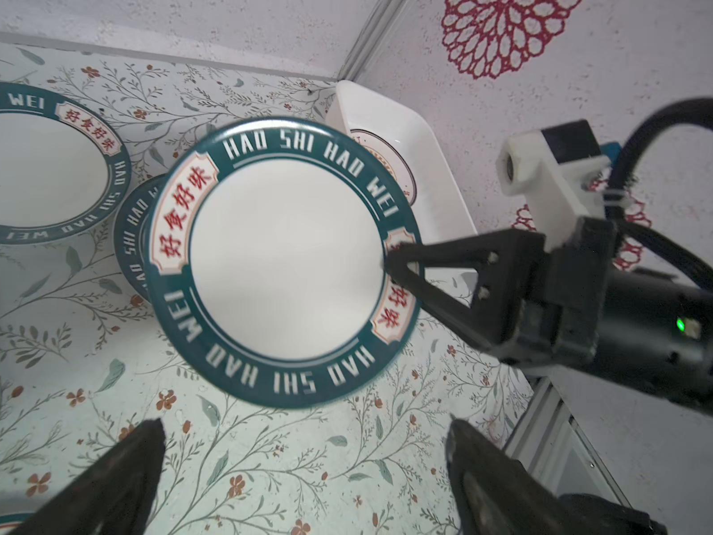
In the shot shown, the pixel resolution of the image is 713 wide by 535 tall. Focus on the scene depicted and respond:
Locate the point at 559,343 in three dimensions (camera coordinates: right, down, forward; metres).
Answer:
(0.083, 0.030, 0.142)

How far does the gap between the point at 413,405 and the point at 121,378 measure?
0.345 metres

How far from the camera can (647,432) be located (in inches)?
22.60

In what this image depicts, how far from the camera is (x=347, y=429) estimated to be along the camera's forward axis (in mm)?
348

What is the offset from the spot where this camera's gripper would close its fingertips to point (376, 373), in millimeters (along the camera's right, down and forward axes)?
(27, 16, 108)

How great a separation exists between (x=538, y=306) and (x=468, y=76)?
57.8 centimetres

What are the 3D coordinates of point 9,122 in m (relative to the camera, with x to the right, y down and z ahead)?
(-0.350, -0.138, 0.247)

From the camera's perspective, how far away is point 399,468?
369 mm

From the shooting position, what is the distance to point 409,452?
38.7cm

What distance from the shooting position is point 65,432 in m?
0.197

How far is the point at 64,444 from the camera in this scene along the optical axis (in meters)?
0.194

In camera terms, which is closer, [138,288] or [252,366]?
[252,366]

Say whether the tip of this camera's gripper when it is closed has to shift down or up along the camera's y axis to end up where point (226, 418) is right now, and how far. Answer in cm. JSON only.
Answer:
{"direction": "down", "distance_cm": 8.7}

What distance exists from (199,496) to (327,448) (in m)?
0.133

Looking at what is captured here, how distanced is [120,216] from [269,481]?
0.955ft

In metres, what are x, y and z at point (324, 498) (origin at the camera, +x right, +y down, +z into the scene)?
(-0.034, 0.219, 0.303)

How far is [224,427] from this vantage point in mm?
269

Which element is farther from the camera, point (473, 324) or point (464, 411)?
point (464, 411)

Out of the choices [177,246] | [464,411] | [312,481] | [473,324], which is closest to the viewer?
[177,246]

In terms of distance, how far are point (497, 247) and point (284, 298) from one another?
13.0 centimetres

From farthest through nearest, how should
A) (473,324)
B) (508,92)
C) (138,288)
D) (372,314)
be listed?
1. (508,92)
2. (138,288)
3. (372,314)
4. (473,324)

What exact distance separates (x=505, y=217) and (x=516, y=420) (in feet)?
1.096

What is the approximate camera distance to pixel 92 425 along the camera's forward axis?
0.680ft

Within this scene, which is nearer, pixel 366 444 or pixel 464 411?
pixel 366 444

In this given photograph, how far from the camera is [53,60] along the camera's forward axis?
0.299 meters

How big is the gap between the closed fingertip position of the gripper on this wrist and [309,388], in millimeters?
87

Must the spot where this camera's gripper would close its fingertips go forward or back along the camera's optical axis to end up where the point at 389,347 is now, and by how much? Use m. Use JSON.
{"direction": "forward", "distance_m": 0.114}
